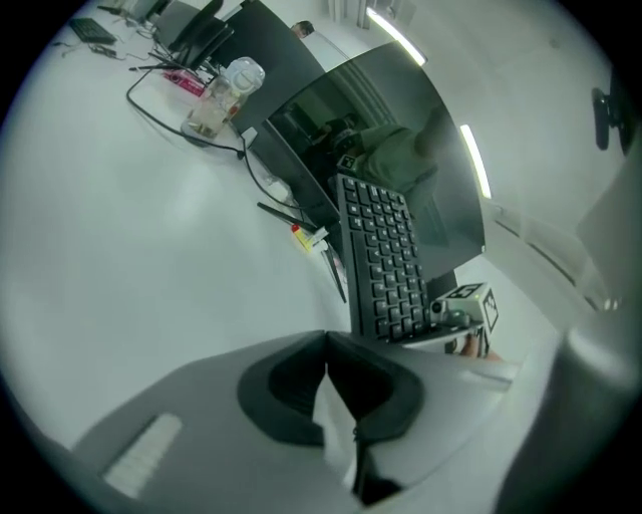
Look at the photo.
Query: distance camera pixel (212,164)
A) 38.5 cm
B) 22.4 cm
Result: B
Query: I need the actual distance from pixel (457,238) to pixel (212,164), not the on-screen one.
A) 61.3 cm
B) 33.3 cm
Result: A
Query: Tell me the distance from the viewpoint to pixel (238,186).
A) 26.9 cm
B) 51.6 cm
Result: A
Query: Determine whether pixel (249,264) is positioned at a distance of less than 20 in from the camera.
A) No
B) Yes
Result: B
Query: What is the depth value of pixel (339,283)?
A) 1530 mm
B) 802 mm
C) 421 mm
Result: C
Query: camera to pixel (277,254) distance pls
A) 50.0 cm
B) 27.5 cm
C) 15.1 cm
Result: B
